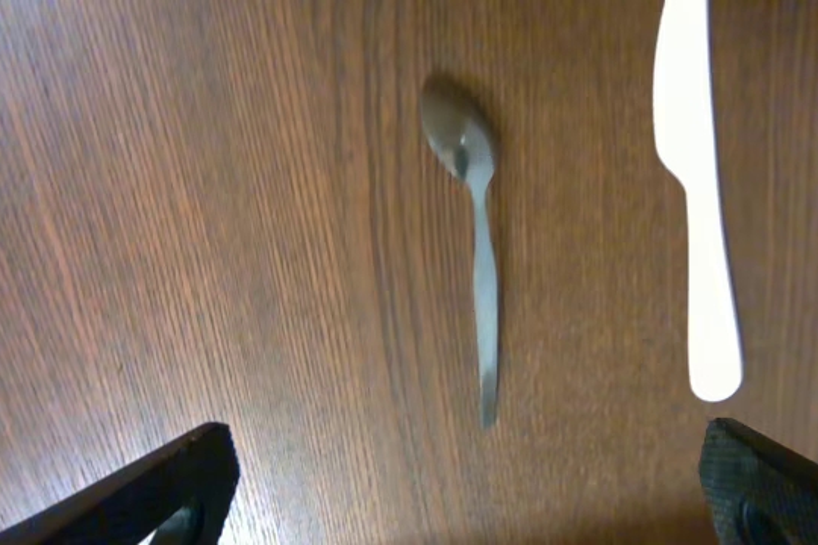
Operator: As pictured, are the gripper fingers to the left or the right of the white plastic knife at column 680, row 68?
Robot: Left.
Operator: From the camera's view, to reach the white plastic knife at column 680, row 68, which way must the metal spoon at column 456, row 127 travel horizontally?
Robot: Right.
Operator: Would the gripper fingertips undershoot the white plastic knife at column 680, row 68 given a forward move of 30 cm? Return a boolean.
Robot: False
